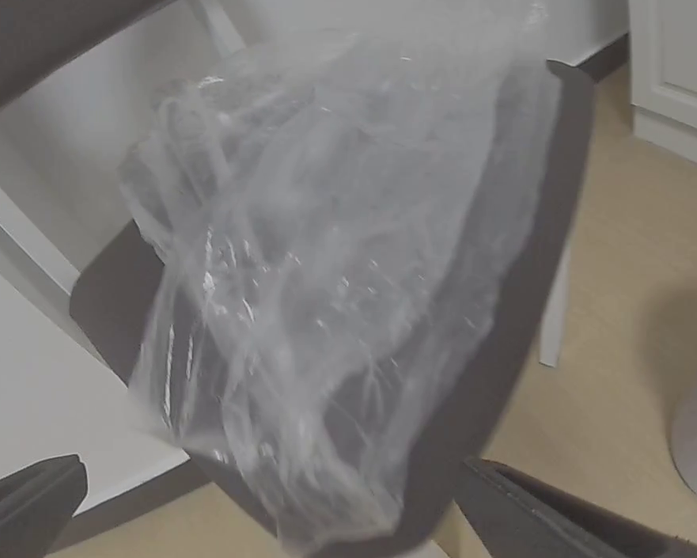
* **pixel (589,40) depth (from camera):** 90.3 cm.
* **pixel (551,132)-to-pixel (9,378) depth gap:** 11.0 cm.
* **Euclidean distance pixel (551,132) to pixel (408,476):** 22.2 cm.
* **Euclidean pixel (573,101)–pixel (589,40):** 92.4 cm.
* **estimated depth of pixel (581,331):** 61.4 cm.
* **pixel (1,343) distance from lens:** 33.3 cm.
